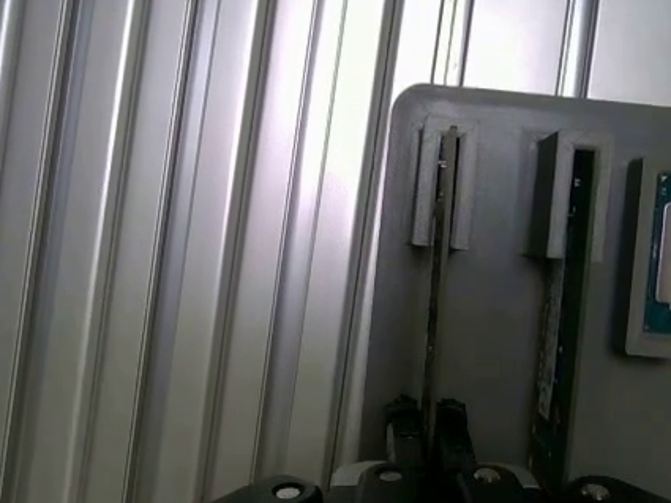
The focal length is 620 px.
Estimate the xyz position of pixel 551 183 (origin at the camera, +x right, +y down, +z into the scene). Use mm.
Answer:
(59, -18, 165)

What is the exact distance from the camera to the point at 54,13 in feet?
0.666

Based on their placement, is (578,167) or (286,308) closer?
(578,167)

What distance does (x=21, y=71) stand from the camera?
8.03 inches

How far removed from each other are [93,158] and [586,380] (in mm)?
169

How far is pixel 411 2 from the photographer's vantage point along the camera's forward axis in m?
0.195

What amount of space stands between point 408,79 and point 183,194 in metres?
0.081

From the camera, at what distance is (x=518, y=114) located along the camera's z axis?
18.5 cm

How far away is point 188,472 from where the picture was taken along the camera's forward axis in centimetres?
20.1

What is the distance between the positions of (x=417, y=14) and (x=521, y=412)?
128 mm

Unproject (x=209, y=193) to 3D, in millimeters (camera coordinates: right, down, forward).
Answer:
(-40, -19, 200)

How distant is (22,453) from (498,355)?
15.4 centimetres

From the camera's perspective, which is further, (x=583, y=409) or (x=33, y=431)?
(x=33, y=431)

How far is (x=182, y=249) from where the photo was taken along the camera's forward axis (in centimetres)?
20.3

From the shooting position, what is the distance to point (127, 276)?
20.2 centimetres

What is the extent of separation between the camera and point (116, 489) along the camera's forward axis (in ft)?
0.664

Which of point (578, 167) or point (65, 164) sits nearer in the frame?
point (578, 167)

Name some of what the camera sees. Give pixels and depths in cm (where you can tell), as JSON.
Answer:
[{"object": "ram", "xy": [441, 265]}, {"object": "slatted aluminium table", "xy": [108, 249], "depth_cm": 20.3}]
